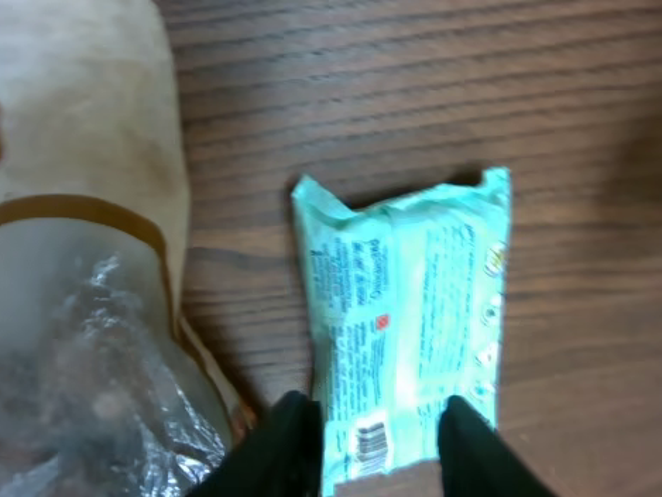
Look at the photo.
**Question:** are my fingertips left of the packet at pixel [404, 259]?
**Answer:** yes

**Question:** Does the gripper overshoot the snack bag at pixel [83, 408] with its fingertips when it advances 1 cm in its pointing direction?
**Answer:** no

**Question:** Quick check: is the snack bag at pixel [83, 408] on the right side of the gripper?
**Answer:** no

**Question:** Would moving the gripper ahead by 4 cm carry its fingertips past the packet?
**Answer:** no

**Question:** Relative to the photo, should the snack bag at pixel [83, 408] be pushed down or up so it arrives at the packet?
**Answer:** up

